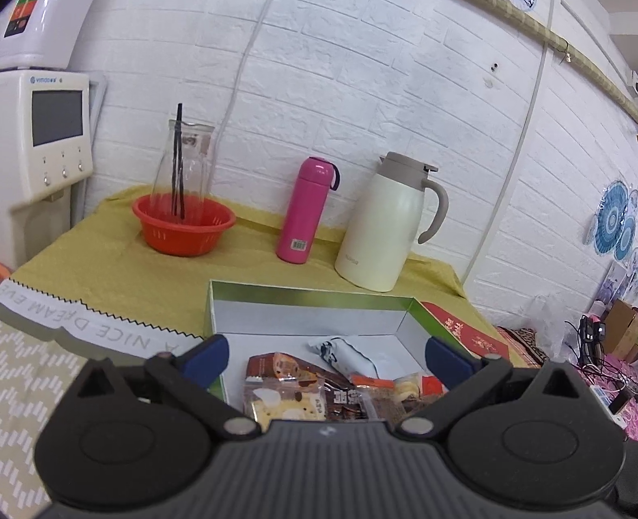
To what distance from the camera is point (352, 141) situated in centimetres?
57.7

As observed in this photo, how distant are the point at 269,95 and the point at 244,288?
0.402 m

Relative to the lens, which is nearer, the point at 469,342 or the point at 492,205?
the point at 469,342

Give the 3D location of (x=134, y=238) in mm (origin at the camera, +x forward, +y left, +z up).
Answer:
(449, 316, 37)

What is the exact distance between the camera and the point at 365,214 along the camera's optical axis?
55.5 centimetres

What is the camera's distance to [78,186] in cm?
49.6

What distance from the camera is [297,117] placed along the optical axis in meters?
0.543

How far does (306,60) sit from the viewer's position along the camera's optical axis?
49.5 cm

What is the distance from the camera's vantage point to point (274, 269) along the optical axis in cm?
53.1

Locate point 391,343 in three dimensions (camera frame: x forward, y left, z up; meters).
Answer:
(0.415, -0.103, -0.120)

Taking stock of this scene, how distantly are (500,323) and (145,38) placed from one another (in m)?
1.244

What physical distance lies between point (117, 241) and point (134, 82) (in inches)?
13.13

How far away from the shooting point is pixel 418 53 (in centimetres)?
50.7

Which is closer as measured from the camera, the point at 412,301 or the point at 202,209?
the point at 412,301

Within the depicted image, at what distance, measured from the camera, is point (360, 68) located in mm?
514

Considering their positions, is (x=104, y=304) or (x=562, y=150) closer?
(x=104, y=304)

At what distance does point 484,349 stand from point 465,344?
0.046 m
